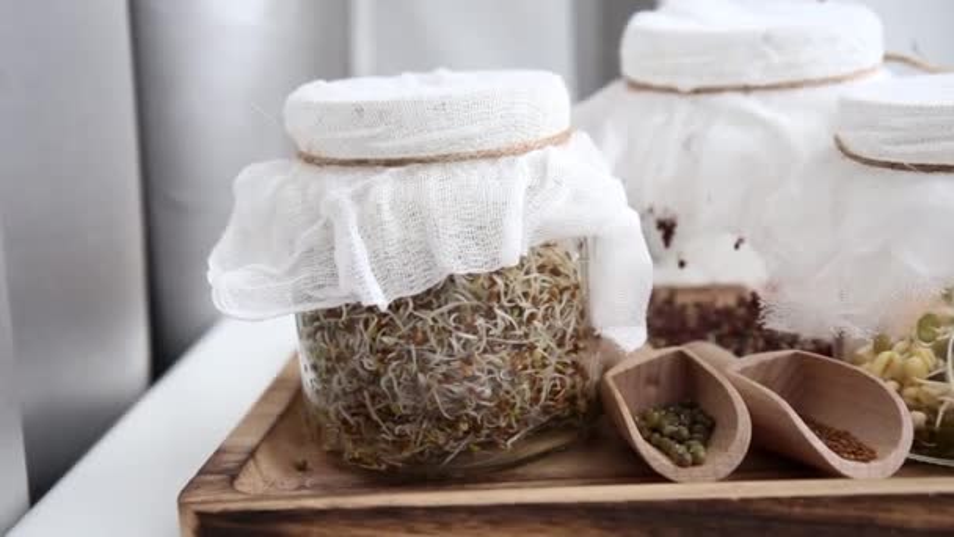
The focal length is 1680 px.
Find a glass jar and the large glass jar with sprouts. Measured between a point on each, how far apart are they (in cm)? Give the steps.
Glass jar: at (457, 369), depth ≈ 56.4 cm
Large glass jar with sprouts: at (441, 266), depth ≈ 54.5 cm
Offset across the image ≈ 3.5 cm
Depth offset = 56.4 - 54.5 = 1.9 cm
Total distance = √(offset across the image² + depth offset²) = √(3.5² + 1.9²) = 4.0 cm
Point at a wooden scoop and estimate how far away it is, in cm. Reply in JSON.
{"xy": [819, 402], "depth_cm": 60.3}
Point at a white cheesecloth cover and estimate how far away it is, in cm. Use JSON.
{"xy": [426, 200], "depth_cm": 54.8}
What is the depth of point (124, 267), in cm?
68.9
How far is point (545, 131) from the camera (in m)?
0.569
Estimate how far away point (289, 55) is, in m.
0.829
